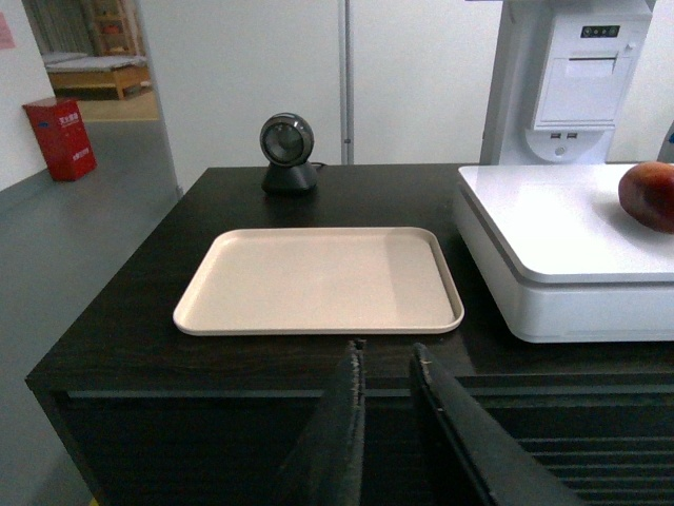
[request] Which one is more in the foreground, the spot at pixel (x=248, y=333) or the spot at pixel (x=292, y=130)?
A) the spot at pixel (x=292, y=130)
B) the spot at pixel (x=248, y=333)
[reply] B) the spot at pixel (x=248, y=333)
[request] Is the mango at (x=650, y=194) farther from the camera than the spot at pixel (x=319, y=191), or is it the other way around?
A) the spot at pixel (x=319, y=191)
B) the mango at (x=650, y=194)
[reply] A) the spot at pixel (x=319, y=191)
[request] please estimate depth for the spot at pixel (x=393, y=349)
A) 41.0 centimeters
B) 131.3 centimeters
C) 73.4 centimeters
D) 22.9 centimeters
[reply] A) 41.0 centimeters
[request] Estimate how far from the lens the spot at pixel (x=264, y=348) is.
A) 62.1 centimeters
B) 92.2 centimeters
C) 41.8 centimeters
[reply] C) 41.8 centimeters
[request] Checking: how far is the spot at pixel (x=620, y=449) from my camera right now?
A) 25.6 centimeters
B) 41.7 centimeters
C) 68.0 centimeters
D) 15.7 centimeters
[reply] B) 41.7 centimeters
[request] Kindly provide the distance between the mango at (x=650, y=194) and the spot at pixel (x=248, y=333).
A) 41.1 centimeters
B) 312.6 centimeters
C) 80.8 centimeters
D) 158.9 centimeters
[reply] A) 41.1 centimeters
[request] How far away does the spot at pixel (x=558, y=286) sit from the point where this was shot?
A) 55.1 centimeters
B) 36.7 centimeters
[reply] B) 36.7 centimeters
